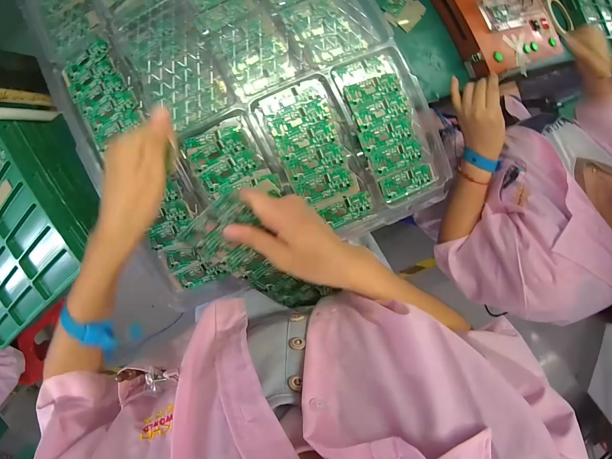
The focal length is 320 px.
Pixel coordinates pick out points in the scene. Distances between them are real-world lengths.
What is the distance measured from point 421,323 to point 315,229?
11.1 centimetres

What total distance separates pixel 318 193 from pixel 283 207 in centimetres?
12.8

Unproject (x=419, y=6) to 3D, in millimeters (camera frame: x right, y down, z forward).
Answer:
(216, -380, 430)

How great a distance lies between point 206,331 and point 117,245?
4.12 inches

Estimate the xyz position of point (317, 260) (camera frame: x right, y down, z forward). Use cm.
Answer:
(0.9, 2.5, 25.4)

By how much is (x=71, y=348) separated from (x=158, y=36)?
36.7 cm

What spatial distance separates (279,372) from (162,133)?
0.192 m

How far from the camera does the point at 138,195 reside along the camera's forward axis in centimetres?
20.5

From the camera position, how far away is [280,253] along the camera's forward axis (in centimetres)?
25.1

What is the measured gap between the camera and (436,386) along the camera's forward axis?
0.176m

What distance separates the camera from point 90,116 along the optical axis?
308mm

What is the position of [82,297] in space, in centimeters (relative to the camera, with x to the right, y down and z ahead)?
(-17.9, 5.4, 21.0)

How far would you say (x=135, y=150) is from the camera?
0.650 ft

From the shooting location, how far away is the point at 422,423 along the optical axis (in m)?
0.158

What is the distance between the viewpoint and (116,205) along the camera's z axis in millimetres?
200

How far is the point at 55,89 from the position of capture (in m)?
0.280

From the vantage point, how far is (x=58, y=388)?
202mm

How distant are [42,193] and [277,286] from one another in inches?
14.16
